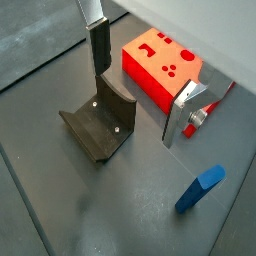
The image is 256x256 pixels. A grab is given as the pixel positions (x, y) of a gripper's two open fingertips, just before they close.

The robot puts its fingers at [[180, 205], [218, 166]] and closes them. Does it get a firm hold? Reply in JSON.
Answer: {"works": true}

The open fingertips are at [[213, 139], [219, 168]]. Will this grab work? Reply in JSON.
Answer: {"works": false, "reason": "misses"}

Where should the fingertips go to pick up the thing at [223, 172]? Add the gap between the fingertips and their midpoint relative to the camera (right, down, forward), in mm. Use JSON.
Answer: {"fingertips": [[194, 171], [211, 204]], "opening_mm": 39, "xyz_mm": [111, 64, 223]}

